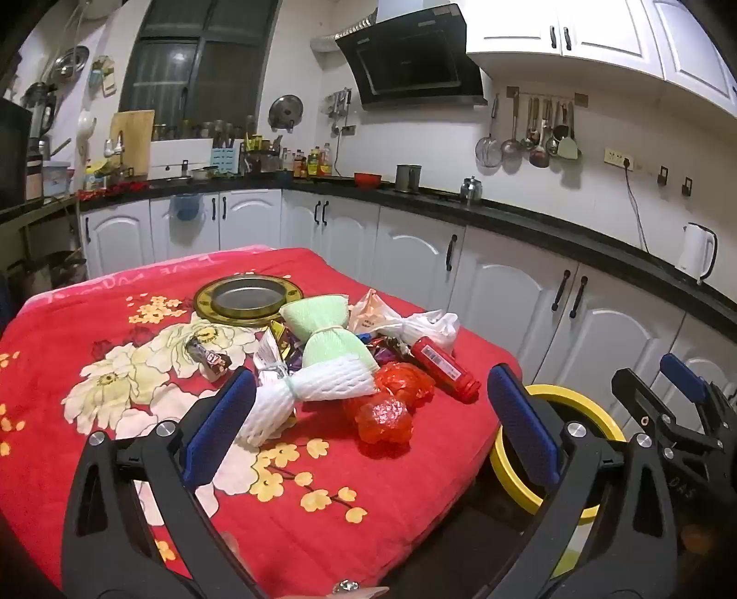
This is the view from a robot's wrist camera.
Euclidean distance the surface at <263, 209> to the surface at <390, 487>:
1688 mm
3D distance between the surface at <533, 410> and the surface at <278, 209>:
1796 mm
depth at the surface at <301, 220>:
1561 mm
